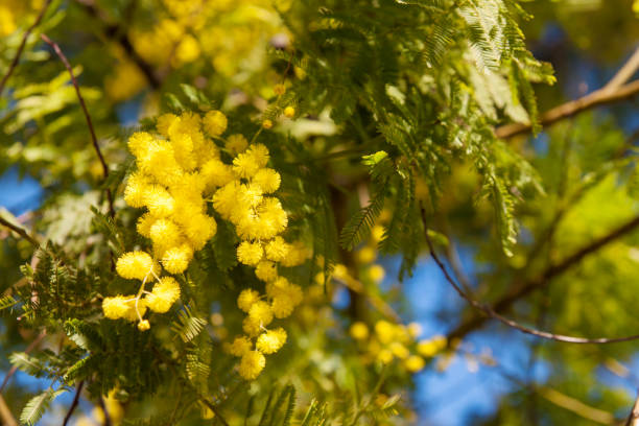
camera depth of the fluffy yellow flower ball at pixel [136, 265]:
17.5 centimetres.
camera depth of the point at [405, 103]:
20.9 centimetres.
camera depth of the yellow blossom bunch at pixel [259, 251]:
18.2 centimetres.
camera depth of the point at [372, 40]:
21.3 centimetres.
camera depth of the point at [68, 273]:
19.3 centimetres.
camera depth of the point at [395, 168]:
19.3 centimetres.
